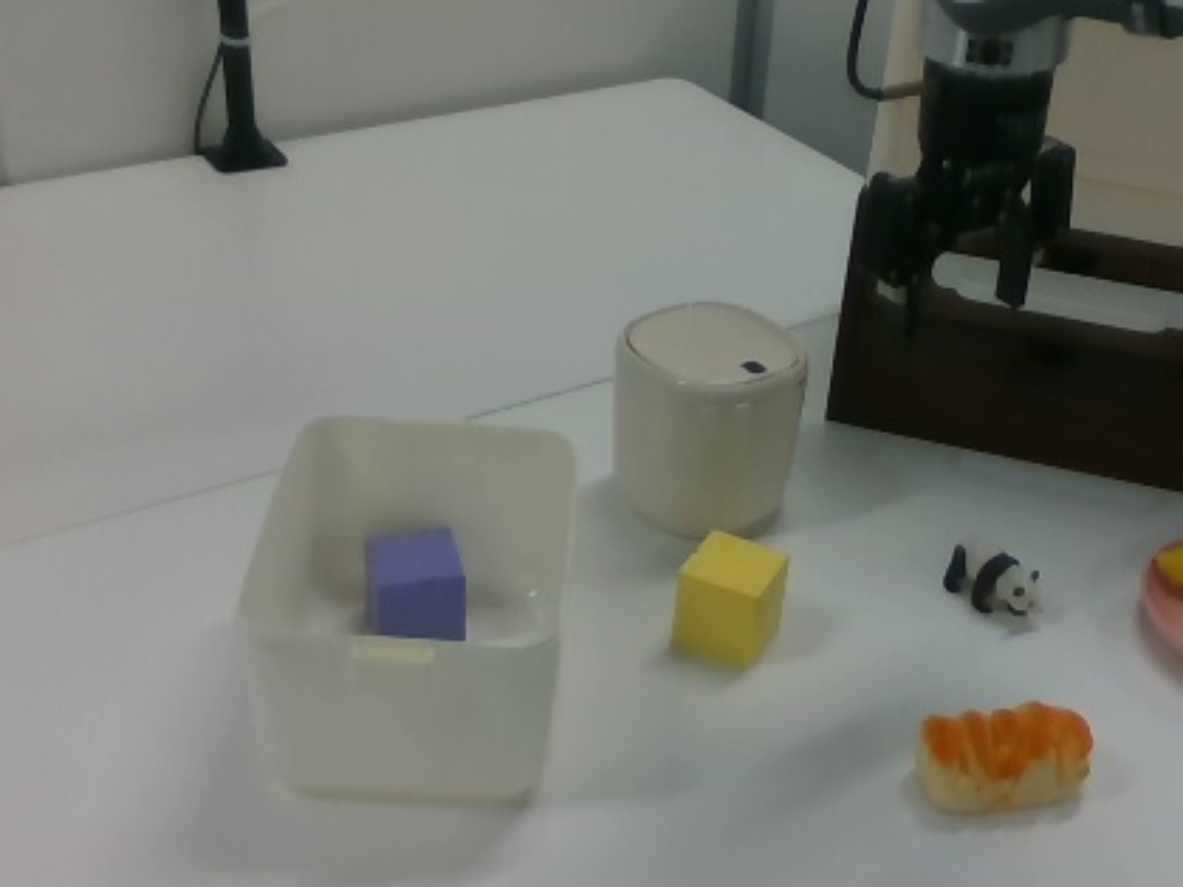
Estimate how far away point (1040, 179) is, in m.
1.071
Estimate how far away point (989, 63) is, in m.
0.951
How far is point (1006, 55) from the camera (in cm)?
94.7
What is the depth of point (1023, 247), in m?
1.079
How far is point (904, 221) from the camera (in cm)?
100.0
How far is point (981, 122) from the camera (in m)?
0.975
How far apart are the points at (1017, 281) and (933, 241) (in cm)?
9.8
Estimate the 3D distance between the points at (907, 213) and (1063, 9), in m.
0.222
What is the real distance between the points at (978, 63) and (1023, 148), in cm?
6.2
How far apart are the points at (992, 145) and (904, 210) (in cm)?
6.1
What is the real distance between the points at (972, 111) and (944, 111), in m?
0.018
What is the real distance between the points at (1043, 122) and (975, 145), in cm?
4.5
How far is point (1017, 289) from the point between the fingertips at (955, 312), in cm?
4.5
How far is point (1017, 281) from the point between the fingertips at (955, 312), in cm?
4.7
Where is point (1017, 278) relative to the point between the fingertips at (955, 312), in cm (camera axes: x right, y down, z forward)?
4.1, -2.2, 0.9
